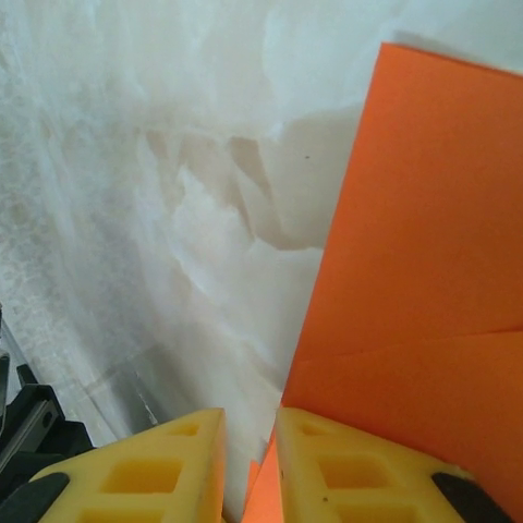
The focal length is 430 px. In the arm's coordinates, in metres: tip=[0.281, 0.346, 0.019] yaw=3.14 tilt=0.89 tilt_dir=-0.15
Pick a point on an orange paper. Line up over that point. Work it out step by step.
Orange paper: pixel (463, 233)
Where the gripper would land: (287, 407)
Error right in the image ≈ 0.035 m
Error up in the image ≈ 0.050 m
Image right, in the arm's axes = (cos(yaw), sin(yaw)) = (cos(3.14), sin(3.14)) = (-1.000, 0.002)
Image up, in the arm's axes = (-sin(yaw), cos(yaw)) = (-0.002, -1.000)
Move = error right × image right + error up × image up = 0.035 × (-1.000, 0.002) + 0.050 × (-0.002, -1.000) = (-0.035, -0.050) m
New position = tip + move = (0.281, 0.346) + (-0.035, -0.050) = (0.246, 0.296) m
Distance to move = √((-0.035)² + (-0.050)²) = 0.061 m
Lined up before moving (within 0.02 m)? 0.061 ≥ 0.02, so no
